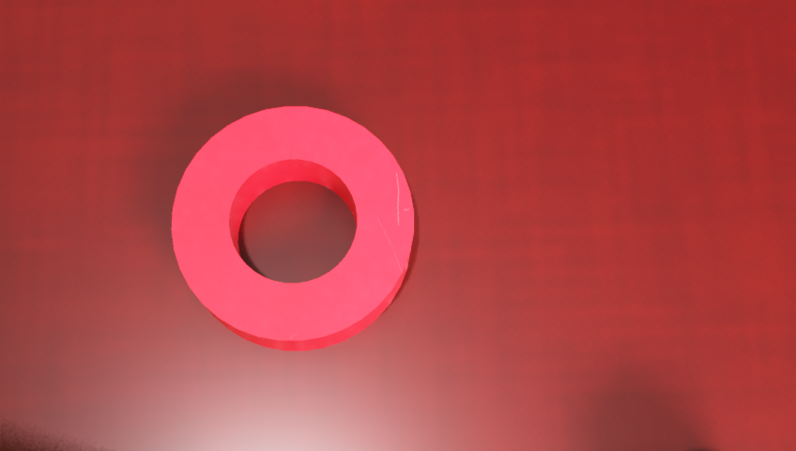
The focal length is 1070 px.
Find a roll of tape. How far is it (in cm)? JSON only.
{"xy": [267, 164], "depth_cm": 27.0}
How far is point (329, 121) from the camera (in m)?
0.27
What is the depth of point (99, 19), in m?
0.30
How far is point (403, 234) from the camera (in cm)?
26.6
